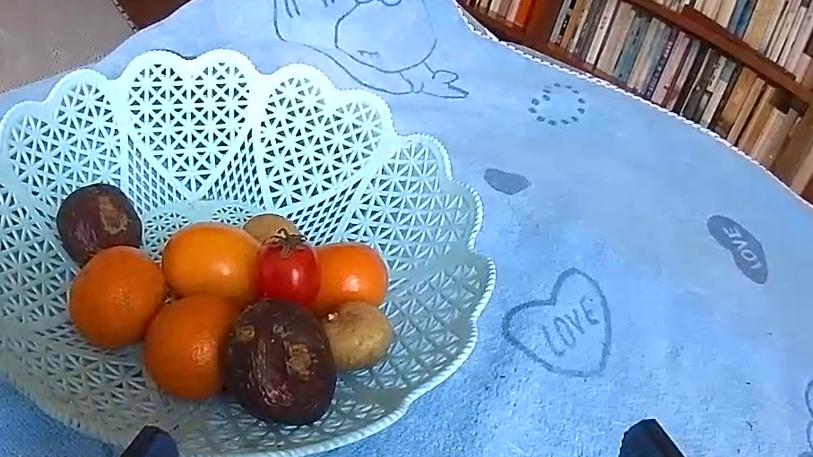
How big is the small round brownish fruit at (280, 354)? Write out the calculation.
Physical size ≈ 4.0 cm
Edges: (280, 300), (280, 422)
Size in the image = 422 - 300 = 122 px
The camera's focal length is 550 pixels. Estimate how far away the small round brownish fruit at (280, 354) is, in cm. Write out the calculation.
Depth = focal length * physical size / size in the image = 550 * 4.0 / 122 = 18.0 cm
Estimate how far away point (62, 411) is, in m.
0.13
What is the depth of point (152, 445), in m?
0.09
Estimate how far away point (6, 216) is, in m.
0.18
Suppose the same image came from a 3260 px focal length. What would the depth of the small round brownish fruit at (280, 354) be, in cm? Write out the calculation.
Depth = focal length * physical size / size in the image = 3260 * 4.0 / 122 = 106.9 cm
